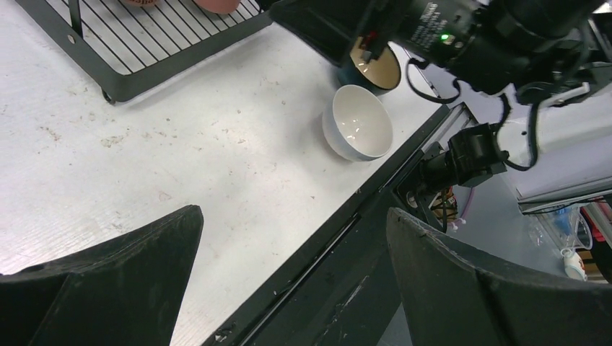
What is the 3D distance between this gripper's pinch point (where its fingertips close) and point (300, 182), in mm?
292

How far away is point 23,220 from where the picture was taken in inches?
10.63

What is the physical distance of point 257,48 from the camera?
1.585ft

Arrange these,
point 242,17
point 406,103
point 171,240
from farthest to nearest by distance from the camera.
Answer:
point 406,103 → point 242,17 → point 171,240

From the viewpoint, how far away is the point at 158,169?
346mm

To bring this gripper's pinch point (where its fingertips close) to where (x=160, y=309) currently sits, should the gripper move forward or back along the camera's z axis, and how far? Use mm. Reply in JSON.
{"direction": "back", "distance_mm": 42}

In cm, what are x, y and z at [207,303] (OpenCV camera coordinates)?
(-10.2, 13.3, 32.7)

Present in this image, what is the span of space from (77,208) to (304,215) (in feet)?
0.839

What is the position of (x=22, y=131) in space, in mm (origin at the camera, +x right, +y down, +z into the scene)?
(-266, -43, 291)

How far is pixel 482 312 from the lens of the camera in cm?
6.8

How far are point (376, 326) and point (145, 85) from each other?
0.417 meters

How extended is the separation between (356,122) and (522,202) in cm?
55.0

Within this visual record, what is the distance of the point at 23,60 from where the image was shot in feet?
1.021

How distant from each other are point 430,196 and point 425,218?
0.162ft

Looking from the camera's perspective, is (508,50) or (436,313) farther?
(508,50)

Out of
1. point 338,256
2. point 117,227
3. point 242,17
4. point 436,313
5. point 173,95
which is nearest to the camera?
point 436,313

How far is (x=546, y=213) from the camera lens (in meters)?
0.757

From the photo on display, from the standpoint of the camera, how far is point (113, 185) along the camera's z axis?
31.6 centimetres

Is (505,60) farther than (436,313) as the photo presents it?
Yes

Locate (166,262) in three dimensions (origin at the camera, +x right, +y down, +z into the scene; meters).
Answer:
(-0.050, 0.031, 0.111)

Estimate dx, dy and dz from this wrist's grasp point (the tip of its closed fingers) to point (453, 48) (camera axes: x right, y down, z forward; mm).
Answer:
(124, -119, 97)

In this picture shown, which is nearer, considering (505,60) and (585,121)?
(505,60)

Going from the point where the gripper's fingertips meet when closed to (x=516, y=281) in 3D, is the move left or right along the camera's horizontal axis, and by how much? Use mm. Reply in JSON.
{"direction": "right", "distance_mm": 47}

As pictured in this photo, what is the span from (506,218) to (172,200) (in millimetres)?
724

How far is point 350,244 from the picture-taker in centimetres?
45.3

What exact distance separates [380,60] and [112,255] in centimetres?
56.4

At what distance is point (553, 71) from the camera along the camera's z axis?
250mm
